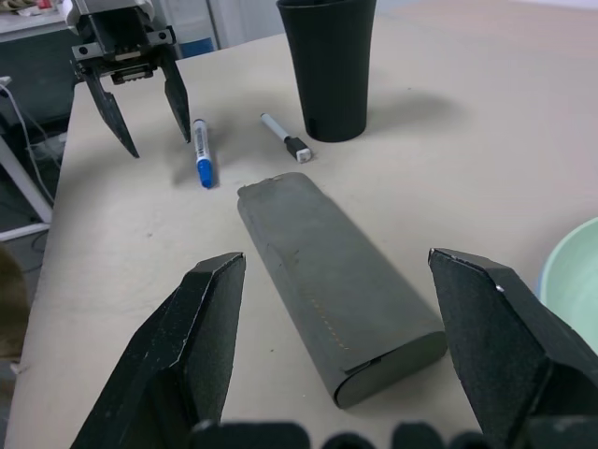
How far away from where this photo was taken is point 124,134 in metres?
0.31

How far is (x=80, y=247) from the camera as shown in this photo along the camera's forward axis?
27.2cm

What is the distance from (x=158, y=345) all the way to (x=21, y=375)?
188 mm

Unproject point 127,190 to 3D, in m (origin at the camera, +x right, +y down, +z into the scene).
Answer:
(-0.147, -0.030, 0.321)

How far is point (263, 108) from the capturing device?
411 mm

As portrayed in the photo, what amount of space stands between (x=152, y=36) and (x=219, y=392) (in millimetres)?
295

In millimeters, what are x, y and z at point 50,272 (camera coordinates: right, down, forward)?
(-171, 33, 255)

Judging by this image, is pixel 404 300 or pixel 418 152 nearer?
pixel 404 300

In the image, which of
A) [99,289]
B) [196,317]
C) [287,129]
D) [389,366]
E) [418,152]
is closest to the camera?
[196,317]

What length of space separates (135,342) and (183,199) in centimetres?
24.7

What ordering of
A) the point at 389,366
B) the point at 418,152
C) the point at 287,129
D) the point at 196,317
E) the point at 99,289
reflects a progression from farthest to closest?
1. the point at 287,129
2. the point at 418,152
3. the point at 99,289
4. the point at 389,366
5. the point at 196,317

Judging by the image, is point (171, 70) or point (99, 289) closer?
point (99, 289)

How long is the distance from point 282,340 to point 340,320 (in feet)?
0.15

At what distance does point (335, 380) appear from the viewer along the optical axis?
141mm

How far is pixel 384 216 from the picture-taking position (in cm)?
24.7

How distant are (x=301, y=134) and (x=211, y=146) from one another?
0.290ft

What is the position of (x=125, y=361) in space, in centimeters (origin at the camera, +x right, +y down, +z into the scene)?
(-2.8, 2.3, 6.1)

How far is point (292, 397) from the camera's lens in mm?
165

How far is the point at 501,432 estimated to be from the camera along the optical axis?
0.223 ft

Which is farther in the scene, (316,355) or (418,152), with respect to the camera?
(418,152)

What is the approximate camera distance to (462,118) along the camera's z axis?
332 millimetres

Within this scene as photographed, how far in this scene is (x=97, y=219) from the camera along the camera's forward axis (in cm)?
29.6

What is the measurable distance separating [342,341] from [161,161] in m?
0.27
